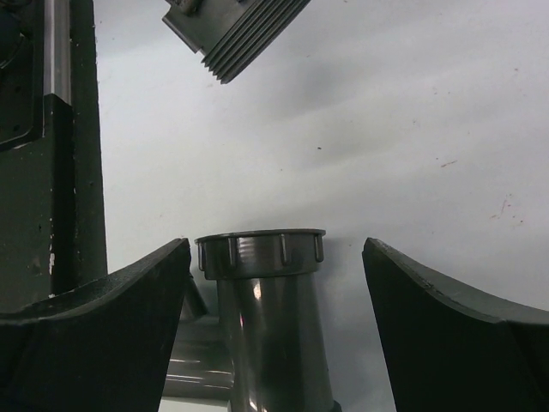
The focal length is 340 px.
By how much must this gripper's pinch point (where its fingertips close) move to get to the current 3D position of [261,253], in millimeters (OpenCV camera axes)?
(-7, 4, 2)

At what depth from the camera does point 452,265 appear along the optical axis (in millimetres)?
193

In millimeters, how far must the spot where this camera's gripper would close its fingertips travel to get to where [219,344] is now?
56

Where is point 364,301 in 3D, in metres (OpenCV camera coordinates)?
(0.050, 0.055, 0.196)

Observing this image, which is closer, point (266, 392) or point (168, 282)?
point (168, 282)

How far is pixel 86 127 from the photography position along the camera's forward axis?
0.292 m

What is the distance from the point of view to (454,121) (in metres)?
0.219

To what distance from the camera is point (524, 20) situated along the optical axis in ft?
0.759

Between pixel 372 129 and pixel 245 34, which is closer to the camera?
pixel 245 34

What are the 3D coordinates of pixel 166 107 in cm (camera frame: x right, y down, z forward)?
(-8.8, -7.9, 26.4)

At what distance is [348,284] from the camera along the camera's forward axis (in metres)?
0.200

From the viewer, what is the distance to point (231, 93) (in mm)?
257

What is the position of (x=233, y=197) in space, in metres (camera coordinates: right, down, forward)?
(-0.031, -0.007, 0.231)

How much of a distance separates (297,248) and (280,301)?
1.00 inches

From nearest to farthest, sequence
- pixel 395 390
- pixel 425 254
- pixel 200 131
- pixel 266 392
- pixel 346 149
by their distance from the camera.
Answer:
pixel 395 390, pixel 266 392, pixel 425 254, pixel 346 149, pixel 200 131

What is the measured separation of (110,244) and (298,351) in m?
0.159

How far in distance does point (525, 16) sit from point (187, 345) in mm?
303

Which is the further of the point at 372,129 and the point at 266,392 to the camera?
the point at 372,129

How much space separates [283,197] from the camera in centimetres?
22.4

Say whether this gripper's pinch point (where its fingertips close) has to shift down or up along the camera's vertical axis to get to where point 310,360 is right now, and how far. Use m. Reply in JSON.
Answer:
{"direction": "down", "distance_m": 0.053}

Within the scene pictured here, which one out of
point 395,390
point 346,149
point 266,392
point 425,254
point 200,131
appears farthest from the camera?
point 200,131

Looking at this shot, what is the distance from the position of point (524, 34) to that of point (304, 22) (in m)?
0.155

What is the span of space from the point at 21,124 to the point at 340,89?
0.259m

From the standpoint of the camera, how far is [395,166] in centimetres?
21.7

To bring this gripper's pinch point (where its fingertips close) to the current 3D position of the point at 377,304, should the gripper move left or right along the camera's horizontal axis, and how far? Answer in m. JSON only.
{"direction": "right", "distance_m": 0.040}

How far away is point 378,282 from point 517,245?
0.382 ft

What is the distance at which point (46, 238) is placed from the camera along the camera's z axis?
0.245 meters
